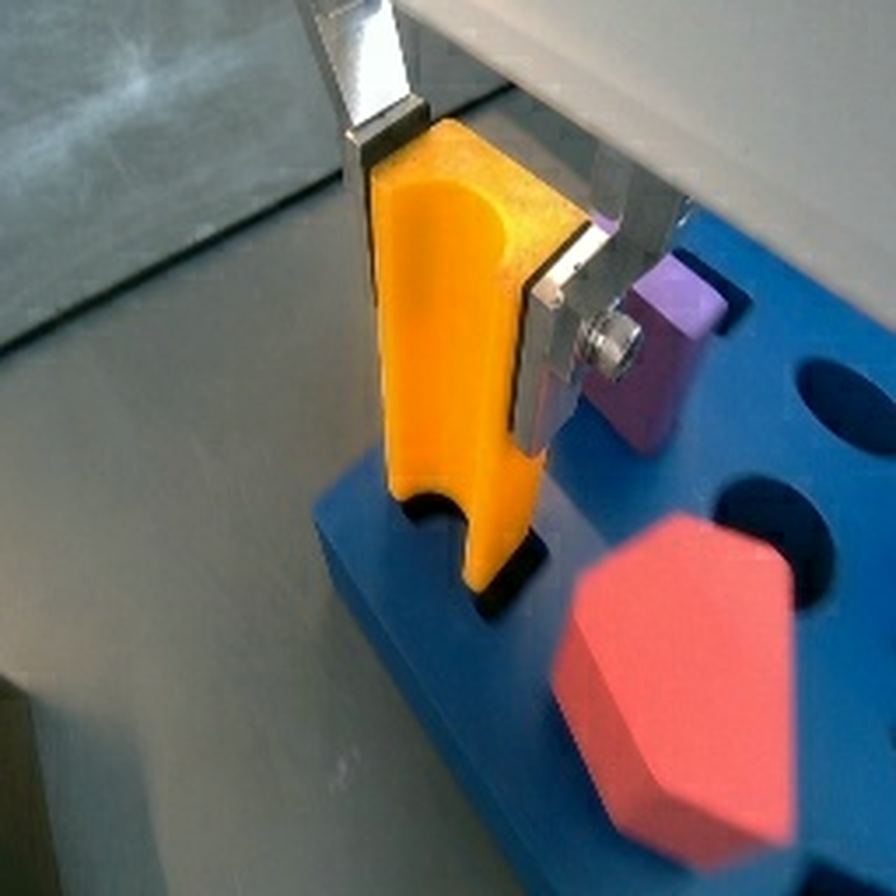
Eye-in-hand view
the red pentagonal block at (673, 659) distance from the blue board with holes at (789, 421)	134mm
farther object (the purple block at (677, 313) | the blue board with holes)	the blue board with holes
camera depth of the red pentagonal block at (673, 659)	126mm
